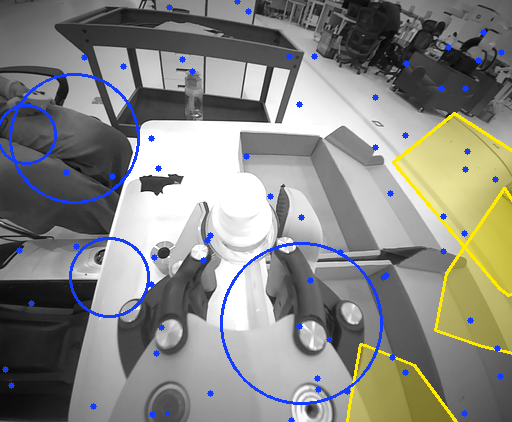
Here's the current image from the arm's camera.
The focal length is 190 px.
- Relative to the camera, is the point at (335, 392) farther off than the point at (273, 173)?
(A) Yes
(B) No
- B
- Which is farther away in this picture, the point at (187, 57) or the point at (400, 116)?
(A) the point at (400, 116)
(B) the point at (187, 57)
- A
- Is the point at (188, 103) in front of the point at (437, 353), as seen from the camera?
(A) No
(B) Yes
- A
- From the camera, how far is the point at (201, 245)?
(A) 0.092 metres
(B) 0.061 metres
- A
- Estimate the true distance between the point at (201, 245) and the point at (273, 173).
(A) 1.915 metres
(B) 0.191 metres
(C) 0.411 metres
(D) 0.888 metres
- C
